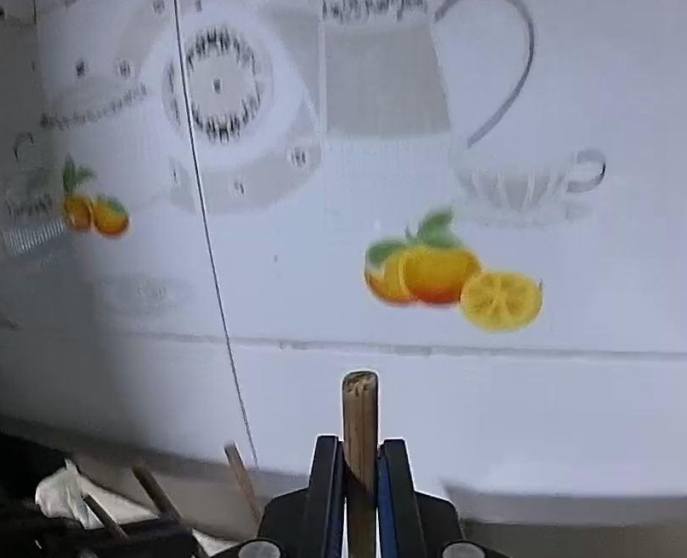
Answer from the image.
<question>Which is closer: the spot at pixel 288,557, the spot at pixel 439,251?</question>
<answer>Closer: the spot at pixel 288,557</answer>
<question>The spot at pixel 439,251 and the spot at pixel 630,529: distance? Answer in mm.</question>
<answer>~223 millimetres</answer>
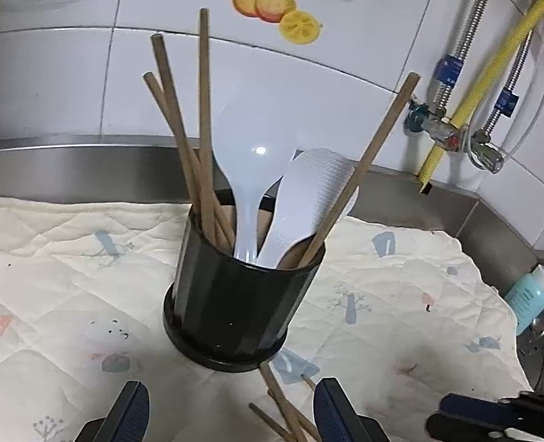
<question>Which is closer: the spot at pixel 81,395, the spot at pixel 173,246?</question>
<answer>Closer: the spot at pixel 81,395</answer>
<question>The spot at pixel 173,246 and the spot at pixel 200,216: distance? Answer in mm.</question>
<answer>~136 millimetres</answer>
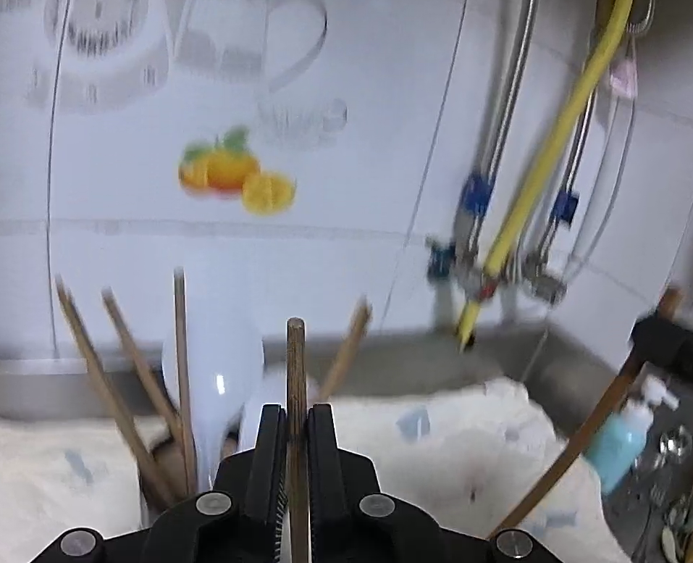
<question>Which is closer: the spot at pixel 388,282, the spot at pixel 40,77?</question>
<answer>Closer: the spot at pixel 40,77</answer>
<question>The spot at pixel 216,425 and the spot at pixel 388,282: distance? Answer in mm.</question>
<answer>~237 millimetres</answer>
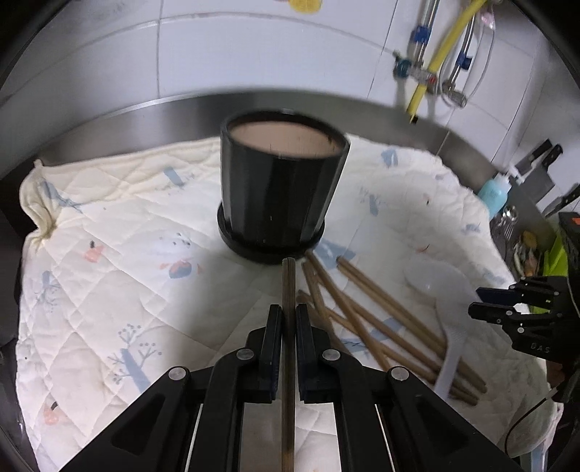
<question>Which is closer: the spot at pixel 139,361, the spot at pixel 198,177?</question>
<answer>Closer: the spot at pixel 139,361</answer>
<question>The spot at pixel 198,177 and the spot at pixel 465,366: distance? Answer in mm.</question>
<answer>~393 millimetres</answer>
